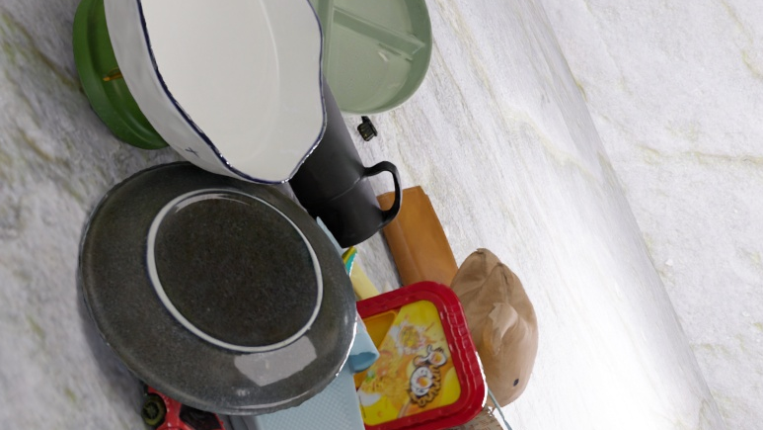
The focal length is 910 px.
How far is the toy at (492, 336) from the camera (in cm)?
84.3
